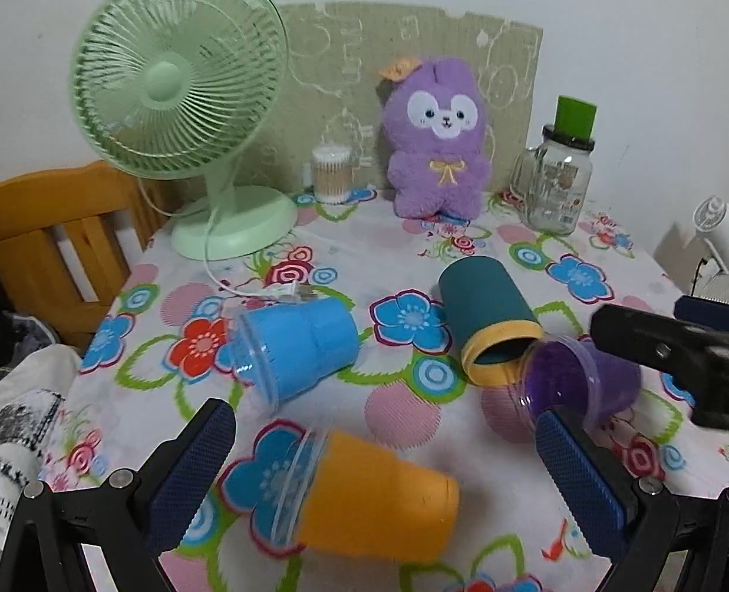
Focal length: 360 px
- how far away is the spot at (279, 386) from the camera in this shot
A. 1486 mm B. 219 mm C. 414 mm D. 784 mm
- B
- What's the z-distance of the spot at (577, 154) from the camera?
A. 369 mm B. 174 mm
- A
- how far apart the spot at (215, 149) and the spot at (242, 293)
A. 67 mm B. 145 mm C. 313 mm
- B
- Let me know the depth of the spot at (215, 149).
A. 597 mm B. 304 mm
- B
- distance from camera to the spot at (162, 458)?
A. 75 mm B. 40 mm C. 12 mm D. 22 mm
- A
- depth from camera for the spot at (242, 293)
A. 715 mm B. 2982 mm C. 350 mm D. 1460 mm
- C
